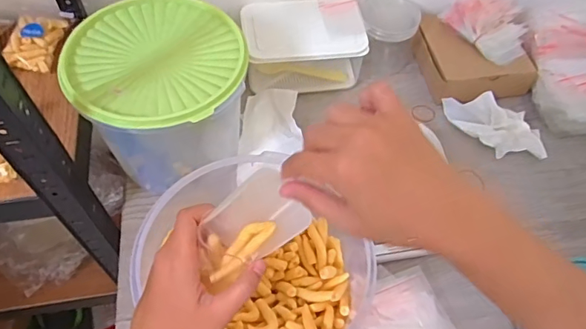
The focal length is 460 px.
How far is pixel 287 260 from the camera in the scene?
1.548ft

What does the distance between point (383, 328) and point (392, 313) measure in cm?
2.2

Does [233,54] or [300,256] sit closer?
[300,256]

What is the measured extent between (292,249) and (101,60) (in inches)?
12.23

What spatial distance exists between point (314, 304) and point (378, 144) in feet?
0.770

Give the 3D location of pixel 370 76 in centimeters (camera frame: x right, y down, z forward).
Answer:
(13.4, -15.2, 79.2)

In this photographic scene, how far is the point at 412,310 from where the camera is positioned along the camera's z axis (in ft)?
1.808

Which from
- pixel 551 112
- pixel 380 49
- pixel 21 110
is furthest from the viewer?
pixel 380 49

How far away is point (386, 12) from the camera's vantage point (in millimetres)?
777

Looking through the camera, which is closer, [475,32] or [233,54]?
[233,54]

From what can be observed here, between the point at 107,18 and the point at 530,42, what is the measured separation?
64.7cm

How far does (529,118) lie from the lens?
73.5cm

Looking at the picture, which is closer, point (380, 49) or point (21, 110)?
point (21, 110)

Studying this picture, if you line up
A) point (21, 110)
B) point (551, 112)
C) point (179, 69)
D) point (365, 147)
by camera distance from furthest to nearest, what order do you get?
point (551, 112) > point (179, 69) > point (21, 110) > point (365, 147)

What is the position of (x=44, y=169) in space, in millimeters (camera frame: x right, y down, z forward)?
(-268, 5, 494)

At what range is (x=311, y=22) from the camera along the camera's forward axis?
71.1 centimetres

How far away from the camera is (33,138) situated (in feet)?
1.516

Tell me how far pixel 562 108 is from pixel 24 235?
3.122 feet

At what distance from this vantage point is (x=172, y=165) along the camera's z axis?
2.175 feet

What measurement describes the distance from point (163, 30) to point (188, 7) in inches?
1.92

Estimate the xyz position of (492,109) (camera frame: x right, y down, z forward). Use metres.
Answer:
(0.307, -0.085, 0.705)

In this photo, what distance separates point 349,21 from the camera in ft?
2.343

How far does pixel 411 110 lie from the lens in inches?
29.15
